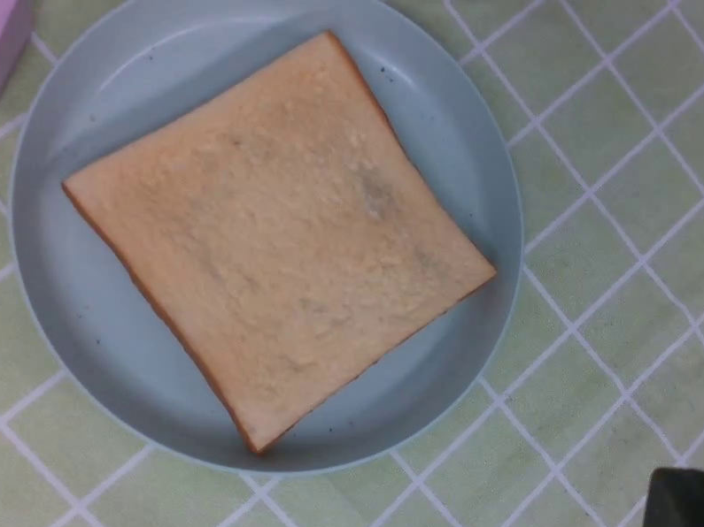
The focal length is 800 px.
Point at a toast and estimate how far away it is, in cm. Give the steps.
Location: (270, 219)
Edges: (196, 109), (377, 359)
Span in the image = √((377 − 196)² + (359 − 109)²) = 309 px
Physical span ≈ 11.4 cm
Distance = focal length × physical span / span in the image = 800 × 11.4 / 309 = 29.5 cm
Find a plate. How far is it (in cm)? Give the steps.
Location: (172, 49)
Edges: (11, 236), (522, 236)
Span in the image = 522 − 11 = 511 px
Physical span ≈ 19.1 cm
Distance = focal length × physical span / span in the image = 800 × 19.1 / 511 = 29.9 cm
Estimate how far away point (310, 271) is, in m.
0.300
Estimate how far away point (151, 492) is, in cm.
28.9
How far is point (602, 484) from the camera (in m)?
0.350
